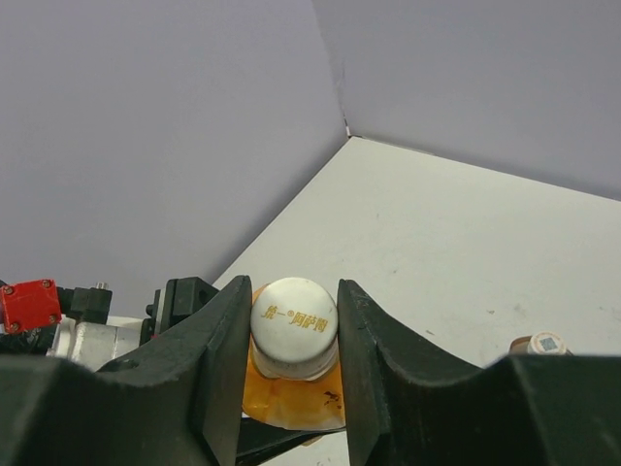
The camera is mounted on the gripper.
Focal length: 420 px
Depth check: which is nearer the camera, pixel [482, 266] or pixel [107, 327]? I'd say pixel [107, 327].
Tell me whether pixel [217, 399] is closer to the camera than pixel [506, 258]. Reply YES or NO. YES
Camera-to-pixel [139, 229] range? Depth: 0.652 metres.
Depth check: which is nearer the camera, pixel [499, 211] or pixel [121, 23]? The nearer one is pixel [121, 23].
Estimate the distance that separates pixel [482, 266] and pixel [139, 229]. I get 0.543 metres.
how far away is pixel [107, 327] from pixel [121, 23] 0.507 metres or so.
